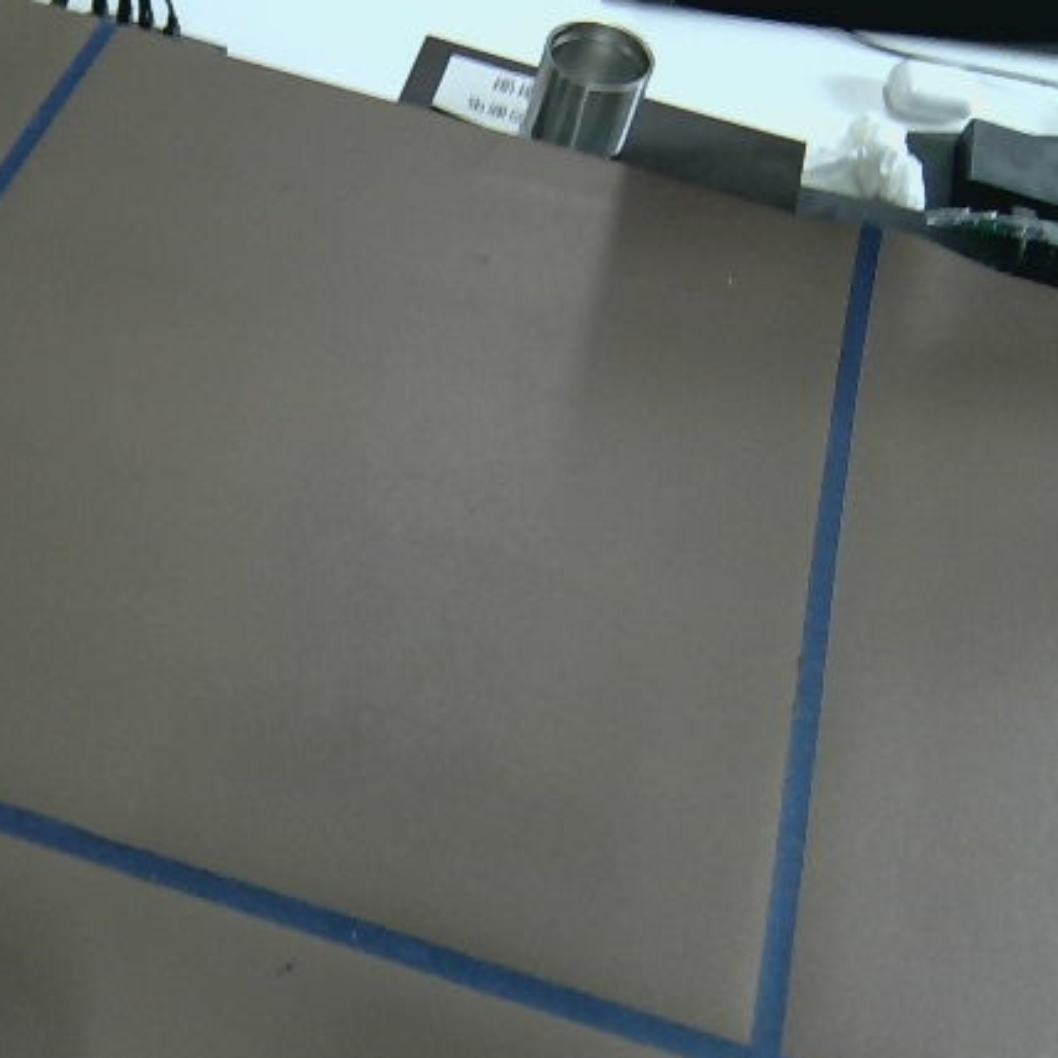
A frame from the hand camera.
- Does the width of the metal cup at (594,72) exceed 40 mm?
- Yes
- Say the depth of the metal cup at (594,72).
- 577 mm
